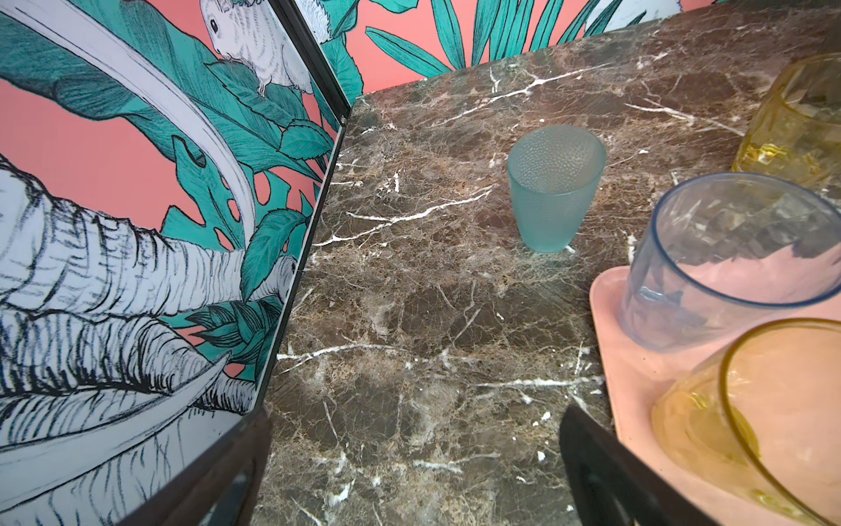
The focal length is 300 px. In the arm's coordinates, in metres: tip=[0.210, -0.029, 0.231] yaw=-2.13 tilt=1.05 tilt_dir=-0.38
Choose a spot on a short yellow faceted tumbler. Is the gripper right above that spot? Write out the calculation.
Short yellow faceted tumbler: pixel (760, 417)
Going straight down, the gripper lands at: (478, 441)
Gap right in the image ≈ 0.206 m
Gap up in the image ≈ 0.011 m
Image right, in the arm's axes = (cos(yaw), sin(yaw)) = (cos(-2.13), sin(-2.13)) = (-0.531, -0.848)
Image up, in the arm's axes = (-sin(yaw), cos(yaw)) = (0.848, -0.531)
Move = gap right * image right + gap up * image up = 0.206 * (-0.531, -0.848) + 0.011 * (0.848, -0.531) = (-0.100, -0.181) m
New position = tip + move = (0.210, -0.029) + (-0.100, -0.181) = (0.110, -0.210) m
Distance to move = sqrt((-0.100)^2 + (-0.181)^2) = 0.207 m
Lined up (within 0.02 m)? 0.207 >= 0.02, so no
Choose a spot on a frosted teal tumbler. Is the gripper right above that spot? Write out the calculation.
Frosted teal tumbler: pixel (556, 159)
Going straight down, the gripper lands at: (478, 441)
Gap right in the image ≈ 0.104 m
Gap up in the image ≈ 0.197 m
Image right, in the arm's axes = (cos(yaw), sin(yaw)) = (cos(-2.13), sin(-2.13)) = (-0.531, -0.848)
Image up, in the arm's axes = (-sin(yaw), cos(yaw)) = (0.848, -0.531)
Move = gap right * image right + gap up * image up = 0.104 * (-0.531, -0.848) + 0.197 * (0.848, -0.531) = (0.112, -0.193) m
New position = tip + move = (0.210, -0.029) + (0.112, -0.193) = (0.322, -0.222) m
Distance to move = sqrt(0.112^2 + (-0.193)^2) = 0.223 m
Lined up (within 0.02 m)? 0.223 >= 0.02, so no
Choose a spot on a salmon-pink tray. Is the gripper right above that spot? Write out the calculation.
Salmon-pink tray: pixel (641, 373)
Going straight down, the gripper lands at: (478, 441)
Gap right in the image ≈ 0.149 m
Gap up in the image ≈ 0.047 m
Image right, in the arm's axes = (cos(yaw), sin(yaw)) = (cos(-2.13), sin(-2.13)) = (-0.531, -0.848)
Image up, in the arm's axes = (-sin(yaw), cos(yaw)) = (0.848, -0.531)
Move = gap right * image right + gap up * image up = 0.149 * (-0.531, -0.848) + 0.047 * (0.848, -0.531) = (-0.039, -0.151) m
New position = tip + move = (0.210, -0.029) + (-0.039, -0.151) = (0.171, -0.180) m
Distance to move = sqrt((-0.039)^2 + (-0.151)^2) = 0.156 m
Lined up (within 0.02 m)? 0.156 >= 0.02, so no
